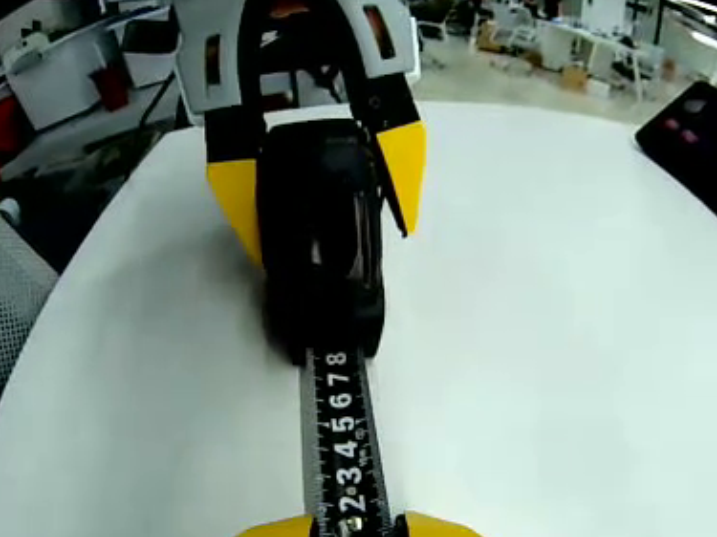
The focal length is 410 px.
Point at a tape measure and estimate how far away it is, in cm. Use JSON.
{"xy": [347, 494], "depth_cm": 12.2}
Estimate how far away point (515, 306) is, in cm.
19.3
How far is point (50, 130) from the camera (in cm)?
89.3
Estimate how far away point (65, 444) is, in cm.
14.6
